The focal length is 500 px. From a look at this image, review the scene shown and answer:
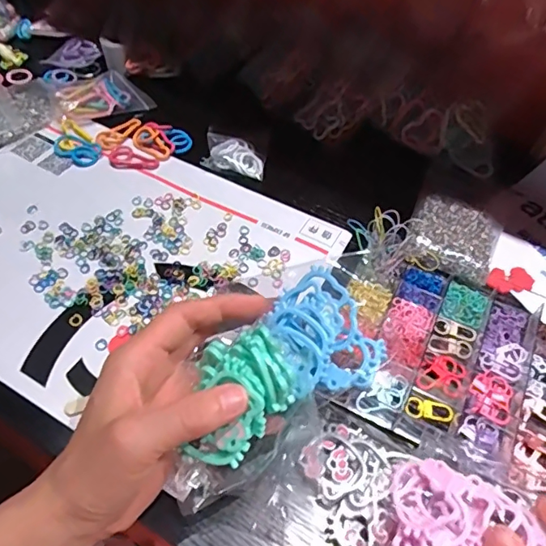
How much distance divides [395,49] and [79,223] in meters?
0.339

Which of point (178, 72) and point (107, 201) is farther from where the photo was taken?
point (178, 72)

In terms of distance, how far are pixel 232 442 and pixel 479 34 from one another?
42.3cm

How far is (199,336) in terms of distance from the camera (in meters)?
0.309

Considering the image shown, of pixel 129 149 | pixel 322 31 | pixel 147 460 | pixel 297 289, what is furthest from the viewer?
pixel 322 31

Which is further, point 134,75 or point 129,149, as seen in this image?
point 134,75

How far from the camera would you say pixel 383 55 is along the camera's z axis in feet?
1.636

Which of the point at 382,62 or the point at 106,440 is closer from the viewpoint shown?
the point at 106,440

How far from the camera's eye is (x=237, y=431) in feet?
0.864

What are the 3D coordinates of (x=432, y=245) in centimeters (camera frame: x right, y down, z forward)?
(13.0, -2.2, 41.0)

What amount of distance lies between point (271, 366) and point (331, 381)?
4.0 centimetres

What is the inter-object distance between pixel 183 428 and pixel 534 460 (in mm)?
225

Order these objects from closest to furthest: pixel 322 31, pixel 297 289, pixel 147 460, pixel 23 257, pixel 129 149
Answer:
pixel 147 460, pixel 297 289, pixel 23 257, pixel 129 149, pixel 322 31

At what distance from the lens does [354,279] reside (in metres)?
0.391

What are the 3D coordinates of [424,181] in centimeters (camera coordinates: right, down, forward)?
(14.0, -8.4, 46.5)

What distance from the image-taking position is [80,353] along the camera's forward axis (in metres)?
0.351

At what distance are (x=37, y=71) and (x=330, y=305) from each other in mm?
443

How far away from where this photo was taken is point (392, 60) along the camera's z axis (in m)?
0.493

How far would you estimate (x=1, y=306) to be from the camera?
0.369 metres

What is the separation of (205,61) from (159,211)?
0.207 metres

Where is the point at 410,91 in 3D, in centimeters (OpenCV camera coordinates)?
(13.3, -17.5, 48.7)

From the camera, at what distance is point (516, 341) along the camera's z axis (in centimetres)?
37.1

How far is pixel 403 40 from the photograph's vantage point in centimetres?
48.4
